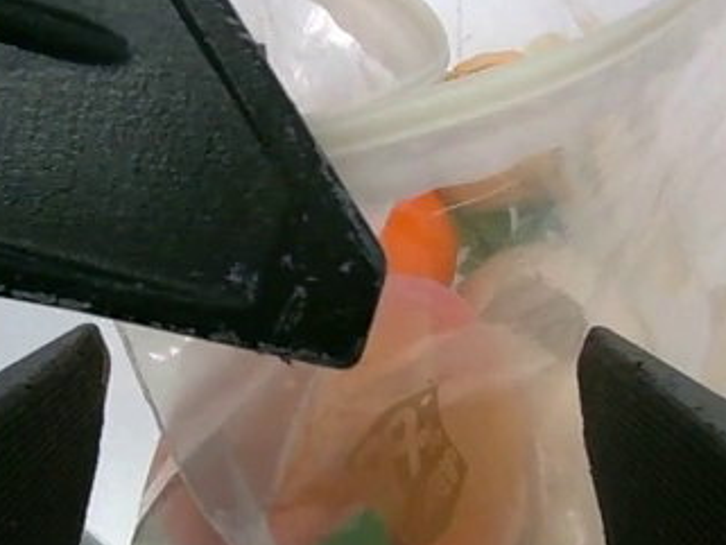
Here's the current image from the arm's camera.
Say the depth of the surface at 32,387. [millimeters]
123
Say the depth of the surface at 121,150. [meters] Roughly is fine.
0.09
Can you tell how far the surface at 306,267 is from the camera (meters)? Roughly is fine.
0.10
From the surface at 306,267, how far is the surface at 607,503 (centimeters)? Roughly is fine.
7
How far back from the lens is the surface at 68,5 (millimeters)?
89
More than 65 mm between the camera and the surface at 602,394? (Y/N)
Y
